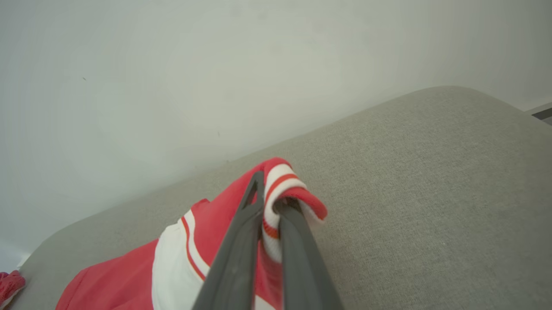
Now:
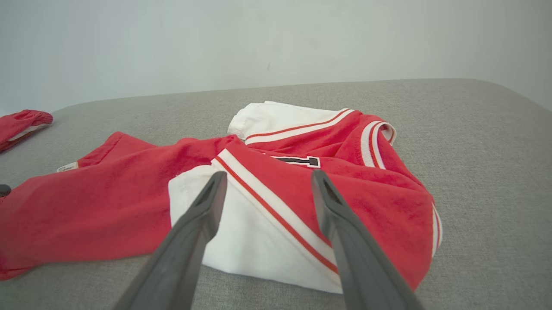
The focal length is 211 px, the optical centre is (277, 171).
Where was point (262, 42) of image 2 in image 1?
[203, 124]
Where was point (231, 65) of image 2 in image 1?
[183, 153]
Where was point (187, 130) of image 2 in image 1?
hidden
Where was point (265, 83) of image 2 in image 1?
[222, 157]
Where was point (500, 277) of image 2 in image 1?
out of view
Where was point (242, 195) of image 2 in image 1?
out of view
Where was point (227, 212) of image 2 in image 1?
out of view
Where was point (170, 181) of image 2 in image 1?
out of view
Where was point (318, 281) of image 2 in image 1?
out of view
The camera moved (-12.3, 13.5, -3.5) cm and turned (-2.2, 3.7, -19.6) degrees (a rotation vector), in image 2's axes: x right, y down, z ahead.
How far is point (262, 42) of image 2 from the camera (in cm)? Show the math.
In image 1: (203, 124)
Lens distortion: small
Without the rotation = (203, 124) rotated by (2.2, -3.7, 19.6) degrees = (209, 89)
Disparity in x = 209 - 262 = -53 px
Pixels from centre = 209 - 277 = -68 px
Depth = (focal length * move right - pixels from centre * move ahead) / disparity = (211 * (-12.3) - (-68) * (-3.5)) / (-53) = (-2595.3 - 238) / (-53) = -2833.3 / (-53) = 53.5 cm
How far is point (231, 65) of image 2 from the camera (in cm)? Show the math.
In image 1: (183, 153)
Lens distortion: small
Without the rotation = (183, 153) rotated by (2.2, -3.7, 19.6) degrees = (179, 110)
Disparity in x = 179 - 231 = -52 px
Pixels from centre = 179 - 277 = -98 px
Depth = (focal length * move right - pixels from centre * move ahead) / disparity = (211 * (-12.3) - (-98) * (-3.5)) / (-52) = (-2595.3 - 343) / (-52) = -2938.3 / (-52) = 56.5 cm
